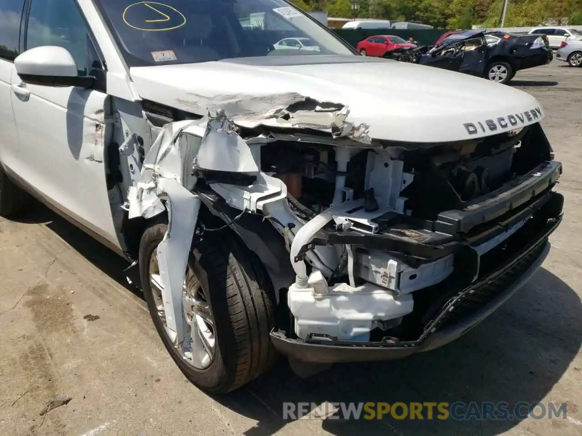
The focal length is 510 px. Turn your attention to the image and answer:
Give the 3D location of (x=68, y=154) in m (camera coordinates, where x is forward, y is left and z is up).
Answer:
(2.94, 1.28, 0.37)

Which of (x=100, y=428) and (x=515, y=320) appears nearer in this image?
(x=100, y=428)

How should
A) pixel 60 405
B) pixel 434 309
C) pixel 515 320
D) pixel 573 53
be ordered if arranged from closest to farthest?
1. pixel 434 309
2. pixel 60 405
3. pixel 515 320
4. pixel 573 53

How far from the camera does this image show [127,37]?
2.63 m

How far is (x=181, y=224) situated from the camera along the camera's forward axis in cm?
209

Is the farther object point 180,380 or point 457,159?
point 180,380

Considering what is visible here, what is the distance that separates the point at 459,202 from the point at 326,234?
511 millimetres

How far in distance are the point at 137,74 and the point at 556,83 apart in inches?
655

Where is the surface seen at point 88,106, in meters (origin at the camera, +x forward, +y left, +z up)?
(2.67, 1.06, 0.59)

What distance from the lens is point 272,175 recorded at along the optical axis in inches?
81.3

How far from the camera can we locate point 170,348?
8.63 feet

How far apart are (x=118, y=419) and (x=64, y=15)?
7.40ft

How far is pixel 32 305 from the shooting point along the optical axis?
329 cm

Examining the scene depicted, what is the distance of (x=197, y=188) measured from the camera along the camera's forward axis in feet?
6.86

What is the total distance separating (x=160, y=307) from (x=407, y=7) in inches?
3037

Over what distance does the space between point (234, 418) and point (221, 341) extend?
0.44 meters

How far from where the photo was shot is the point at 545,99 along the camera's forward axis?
1238 cm

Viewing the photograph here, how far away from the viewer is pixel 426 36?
35.9 metres

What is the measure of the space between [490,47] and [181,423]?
13.8 m

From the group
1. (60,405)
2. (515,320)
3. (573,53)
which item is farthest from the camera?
(573,53)

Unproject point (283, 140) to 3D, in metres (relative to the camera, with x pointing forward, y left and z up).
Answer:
(2.04, 0.03, 0.31)

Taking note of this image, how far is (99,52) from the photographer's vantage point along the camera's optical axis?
263 centimetres

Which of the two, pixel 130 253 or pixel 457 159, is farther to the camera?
pixel 130 253
